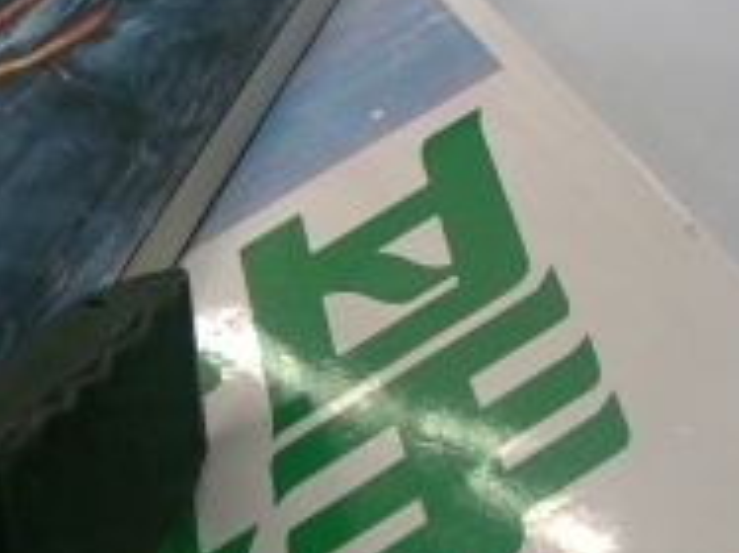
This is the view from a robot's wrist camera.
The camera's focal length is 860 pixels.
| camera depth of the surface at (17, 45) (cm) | 14.3 |
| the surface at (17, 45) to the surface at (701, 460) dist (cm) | 12.0 |
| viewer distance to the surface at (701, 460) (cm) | 8.3 |
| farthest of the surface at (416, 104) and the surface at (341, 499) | surface at (416, 104) |
